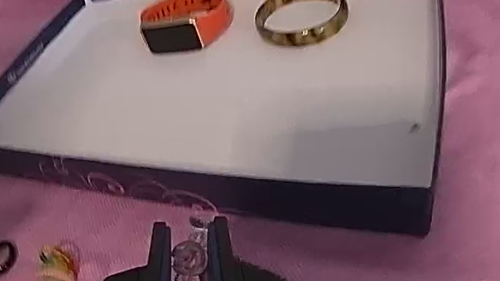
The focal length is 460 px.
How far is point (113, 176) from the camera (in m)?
0.223
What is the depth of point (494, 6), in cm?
23.0
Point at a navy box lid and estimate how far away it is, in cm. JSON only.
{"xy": [259, 196], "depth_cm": 18.3}
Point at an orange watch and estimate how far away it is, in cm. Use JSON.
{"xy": [187, 19], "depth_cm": 29.6}
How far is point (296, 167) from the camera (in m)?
0.211
